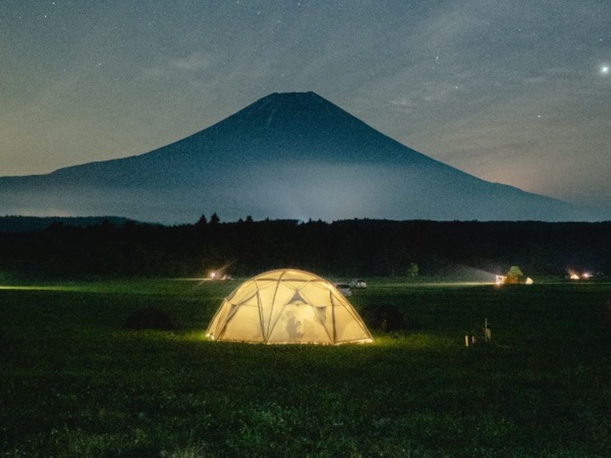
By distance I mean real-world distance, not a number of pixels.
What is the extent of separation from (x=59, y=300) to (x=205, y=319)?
19991 mm

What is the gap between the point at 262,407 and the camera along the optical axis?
11512mm

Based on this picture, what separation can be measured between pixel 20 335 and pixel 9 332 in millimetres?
1482

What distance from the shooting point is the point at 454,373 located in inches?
615

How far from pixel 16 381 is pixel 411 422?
8.08m

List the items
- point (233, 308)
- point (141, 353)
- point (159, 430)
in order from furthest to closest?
point (233, 308), point (141, 353), point (159, 430)

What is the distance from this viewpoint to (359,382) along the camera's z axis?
1431 centimetres

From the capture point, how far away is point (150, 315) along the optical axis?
2697cm

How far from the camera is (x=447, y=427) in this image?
404 inches

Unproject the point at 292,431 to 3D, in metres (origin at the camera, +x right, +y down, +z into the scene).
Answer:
(-0.19, 2.84, 9.96)

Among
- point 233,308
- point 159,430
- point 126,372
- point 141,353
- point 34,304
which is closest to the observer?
point 159,430

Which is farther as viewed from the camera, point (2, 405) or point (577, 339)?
point (577, 339)

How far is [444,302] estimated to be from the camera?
157 ft

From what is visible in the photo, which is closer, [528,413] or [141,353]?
[528,413]

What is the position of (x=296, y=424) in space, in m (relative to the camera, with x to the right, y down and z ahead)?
(-0.14, 2.84, 10.33)

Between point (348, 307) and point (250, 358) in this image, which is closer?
point (250, 358)

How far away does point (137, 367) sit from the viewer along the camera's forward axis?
16.3 m

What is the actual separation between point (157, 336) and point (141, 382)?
32.9ft

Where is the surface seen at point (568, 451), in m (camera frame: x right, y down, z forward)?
(3.28, 2.78, 8.94)

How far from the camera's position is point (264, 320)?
2159 cm

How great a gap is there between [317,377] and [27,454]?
24.5ft

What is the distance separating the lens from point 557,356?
19011 mm

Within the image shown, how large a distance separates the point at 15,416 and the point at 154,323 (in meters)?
16.0
